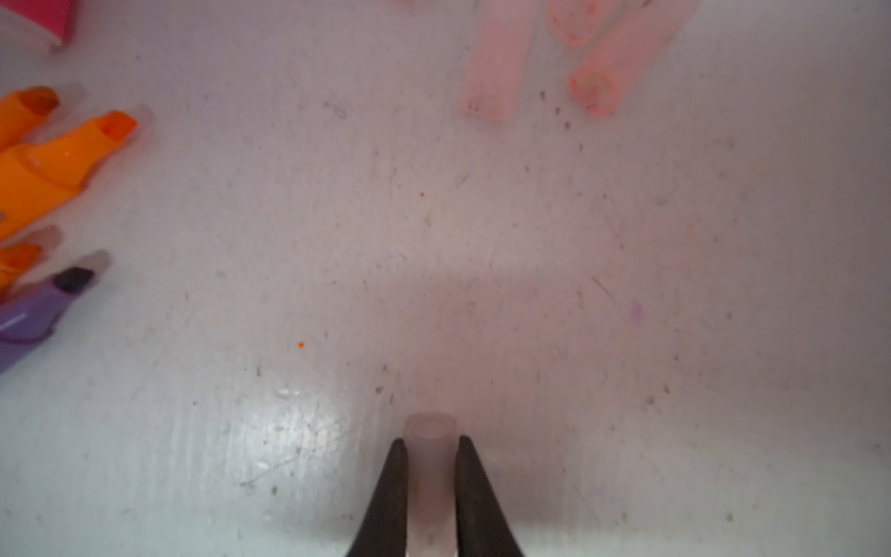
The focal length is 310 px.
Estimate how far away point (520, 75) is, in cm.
9.4
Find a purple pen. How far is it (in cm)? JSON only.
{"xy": [63, 288], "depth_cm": 8.6}
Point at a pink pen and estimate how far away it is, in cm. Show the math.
Position in the image: (620, 59)
Endpoints: (611, 28), (652, 63)
Span in the image = sqrt((652 - 611)**2 + (63 - 28)**2) = 54 px
Actual span ~ 1.6 cm
Distance = focal length * actual span / span in the image = 310 * 1.6 / 54 = 9.2 cm
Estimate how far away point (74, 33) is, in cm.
9.2
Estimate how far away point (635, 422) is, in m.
0.099
